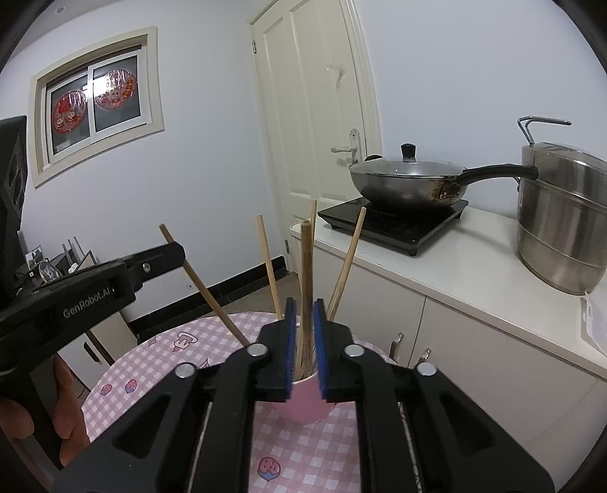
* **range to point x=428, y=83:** 55.0 centimeters.
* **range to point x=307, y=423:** 22.1 centimeters.
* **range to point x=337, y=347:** 8.3 centimeters.
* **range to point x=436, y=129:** 61.1 centimeters.
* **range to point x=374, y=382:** 6.1 centimeters.
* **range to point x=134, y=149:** 108.1 centimeters.
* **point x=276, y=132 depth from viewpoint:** 138.0 centimeters.
